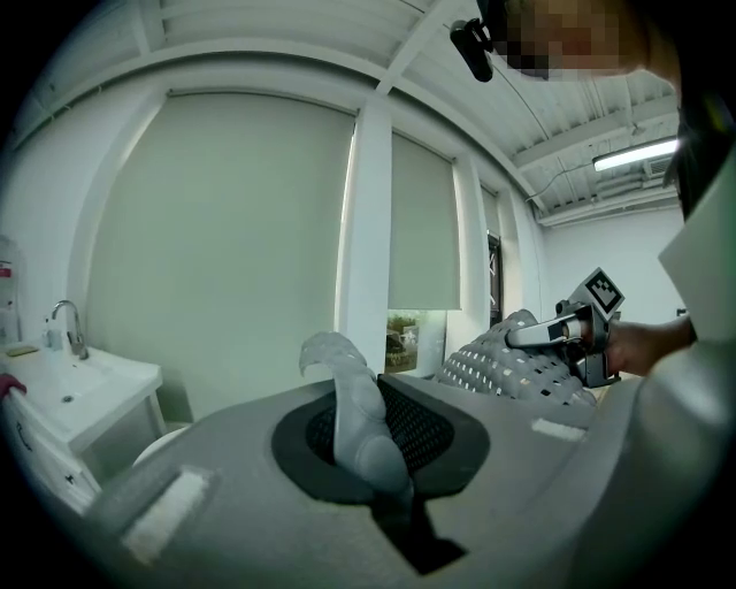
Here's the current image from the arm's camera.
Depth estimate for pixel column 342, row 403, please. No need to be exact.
Approximately 8 cm.
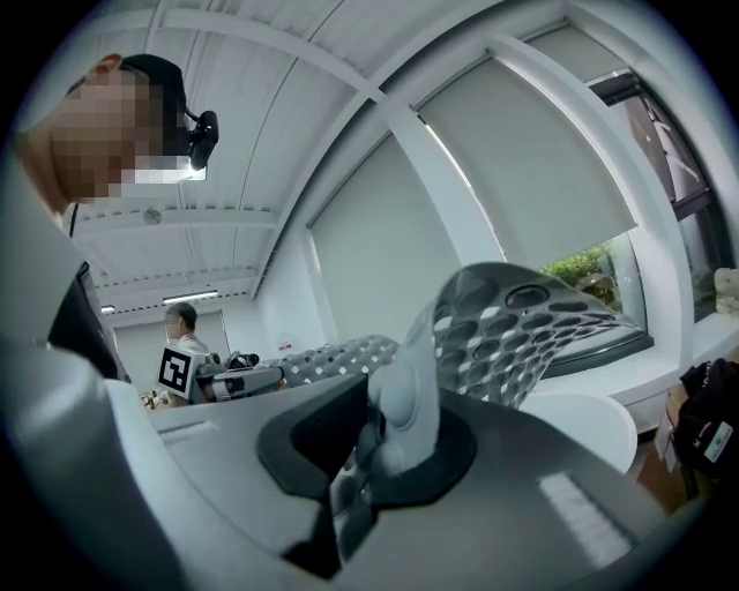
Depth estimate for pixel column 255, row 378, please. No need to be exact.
Approximately 21 cm.
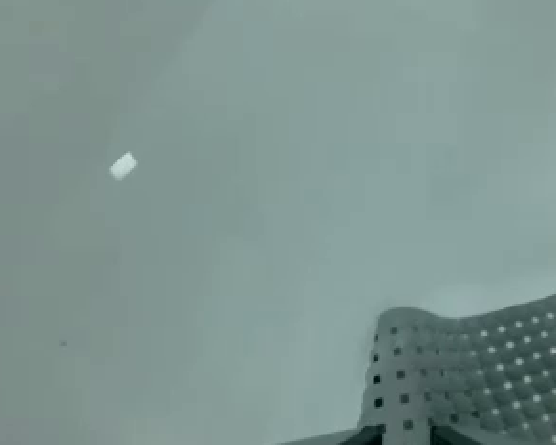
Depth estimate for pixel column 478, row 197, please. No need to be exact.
Approximately 28 cm.
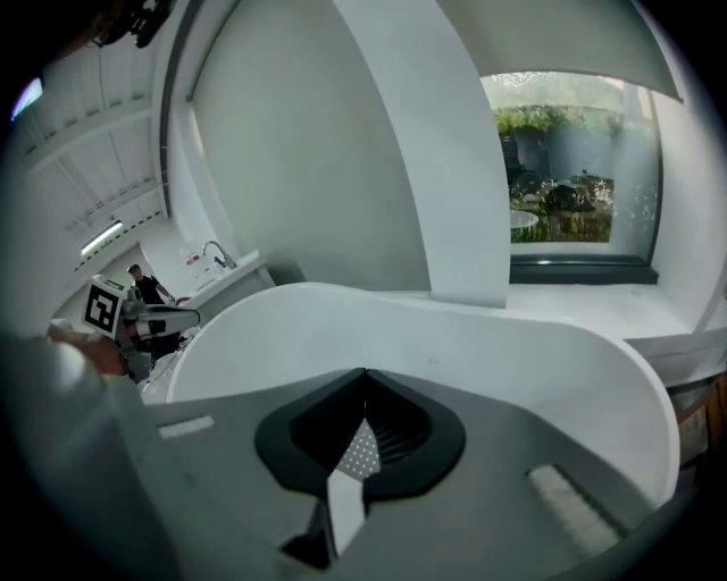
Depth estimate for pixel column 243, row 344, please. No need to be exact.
Approximately 59 cm.
